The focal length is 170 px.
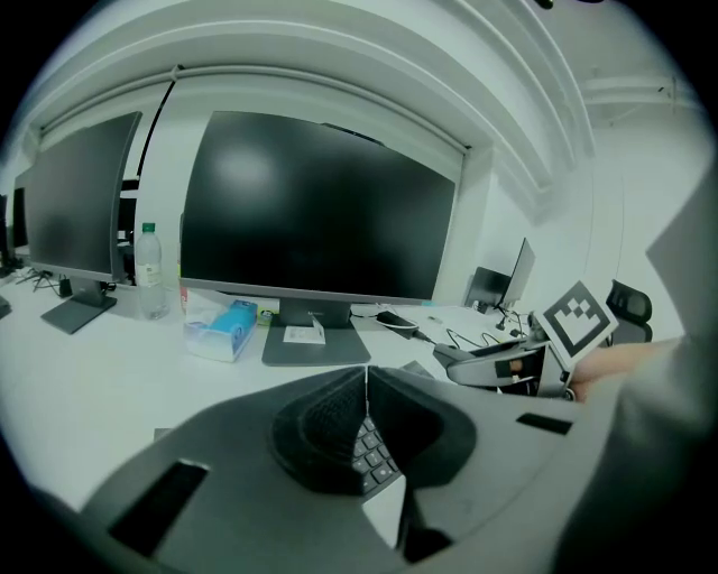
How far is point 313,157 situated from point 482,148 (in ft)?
3.807

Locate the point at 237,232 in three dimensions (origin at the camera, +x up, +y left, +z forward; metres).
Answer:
(0.087, 0.205, 0.232)

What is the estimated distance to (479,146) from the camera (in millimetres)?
763

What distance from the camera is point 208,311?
23.7 cm

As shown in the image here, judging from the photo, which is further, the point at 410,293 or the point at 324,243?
the point at 410,293

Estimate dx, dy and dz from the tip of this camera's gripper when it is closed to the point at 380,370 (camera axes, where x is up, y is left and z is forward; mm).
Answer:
(1, -3, -12)

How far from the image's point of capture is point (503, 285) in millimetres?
949

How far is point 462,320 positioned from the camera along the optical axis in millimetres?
694

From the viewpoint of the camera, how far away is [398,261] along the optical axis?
35.1 centimetres

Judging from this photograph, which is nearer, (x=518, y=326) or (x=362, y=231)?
(x=362, y=231)

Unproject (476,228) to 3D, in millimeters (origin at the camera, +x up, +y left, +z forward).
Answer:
(331, -647, 843)

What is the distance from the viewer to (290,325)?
0.376m

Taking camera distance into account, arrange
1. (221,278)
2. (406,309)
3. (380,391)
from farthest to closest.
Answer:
1. (406,309)
2. (221,278)
3. (380,391)

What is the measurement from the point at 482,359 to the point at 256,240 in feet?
1.174

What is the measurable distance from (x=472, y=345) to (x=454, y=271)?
23.47 inches

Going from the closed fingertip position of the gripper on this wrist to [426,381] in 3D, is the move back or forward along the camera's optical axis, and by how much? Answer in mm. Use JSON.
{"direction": "back", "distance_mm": 30}

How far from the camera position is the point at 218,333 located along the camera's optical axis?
0.219 m

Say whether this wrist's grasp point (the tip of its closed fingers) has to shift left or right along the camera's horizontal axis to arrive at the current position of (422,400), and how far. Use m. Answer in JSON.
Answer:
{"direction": "right", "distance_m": 0.018}

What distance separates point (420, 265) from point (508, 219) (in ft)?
3.613

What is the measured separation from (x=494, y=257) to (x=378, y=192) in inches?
40.70

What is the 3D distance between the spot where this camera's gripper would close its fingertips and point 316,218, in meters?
0.251

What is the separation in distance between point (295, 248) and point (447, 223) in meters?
0.344

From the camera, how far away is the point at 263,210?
239mm

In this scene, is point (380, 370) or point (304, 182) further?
point (304, 182)

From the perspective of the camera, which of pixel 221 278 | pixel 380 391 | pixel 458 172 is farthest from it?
pixel 458 172

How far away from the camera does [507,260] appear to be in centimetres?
102.8

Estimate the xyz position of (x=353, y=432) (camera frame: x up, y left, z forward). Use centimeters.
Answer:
(-9.2, 0.6, 8.7)
